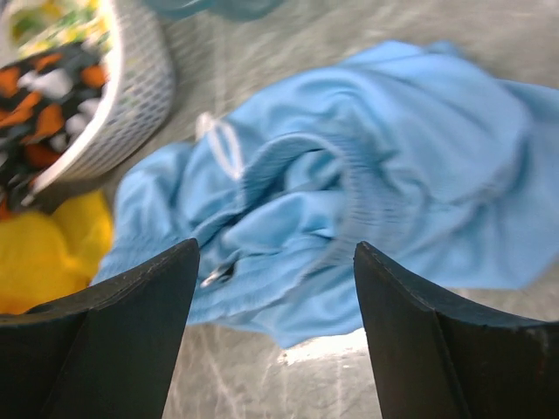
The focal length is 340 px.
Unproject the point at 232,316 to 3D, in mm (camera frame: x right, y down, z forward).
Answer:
(-41, 83, 261)

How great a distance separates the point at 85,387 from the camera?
0.230 ft

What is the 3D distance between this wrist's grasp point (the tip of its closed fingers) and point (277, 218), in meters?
0.100

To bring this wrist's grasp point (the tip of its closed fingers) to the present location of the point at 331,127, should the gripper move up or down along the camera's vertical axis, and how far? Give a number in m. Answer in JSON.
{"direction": "up", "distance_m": 0.076}

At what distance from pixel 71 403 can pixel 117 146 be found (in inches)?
12.68

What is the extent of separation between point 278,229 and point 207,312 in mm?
98

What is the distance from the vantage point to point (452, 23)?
0.237 m

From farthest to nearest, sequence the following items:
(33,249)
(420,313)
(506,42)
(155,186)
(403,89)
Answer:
(33,249), (155,186), (506,42), (403,89), (420,313)

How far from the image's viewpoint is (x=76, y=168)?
13.44 inches

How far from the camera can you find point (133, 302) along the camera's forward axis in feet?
0.296

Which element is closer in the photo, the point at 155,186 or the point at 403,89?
the point at 403,89

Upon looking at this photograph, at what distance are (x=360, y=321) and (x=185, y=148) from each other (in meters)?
0.216

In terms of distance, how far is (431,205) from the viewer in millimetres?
196

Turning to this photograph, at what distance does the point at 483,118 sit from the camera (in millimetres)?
189

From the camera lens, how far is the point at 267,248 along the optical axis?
265 millimetres

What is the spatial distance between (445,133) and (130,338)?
6.89 inches

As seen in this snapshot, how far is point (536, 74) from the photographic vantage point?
214mm

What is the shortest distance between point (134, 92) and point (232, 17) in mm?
119

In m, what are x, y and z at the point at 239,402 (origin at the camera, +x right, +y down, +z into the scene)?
(-0.045, 0.188, 0.327)

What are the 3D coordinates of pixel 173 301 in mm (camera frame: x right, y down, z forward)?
(-40, 33, 120)

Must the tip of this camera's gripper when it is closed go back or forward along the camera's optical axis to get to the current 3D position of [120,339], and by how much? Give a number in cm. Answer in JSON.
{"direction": "back", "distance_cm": 6.6}

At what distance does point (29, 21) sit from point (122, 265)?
0.350 m

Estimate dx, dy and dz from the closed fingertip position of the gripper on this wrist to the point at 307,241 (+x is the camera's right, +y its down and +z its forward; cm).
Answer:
(1.9, 0.5, 8.8)

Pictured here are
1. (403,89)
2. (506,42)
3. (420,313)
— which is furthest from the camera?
(506,42)

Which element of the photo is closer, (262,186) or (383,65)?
(383,65)

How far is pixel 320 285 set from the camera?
254mm
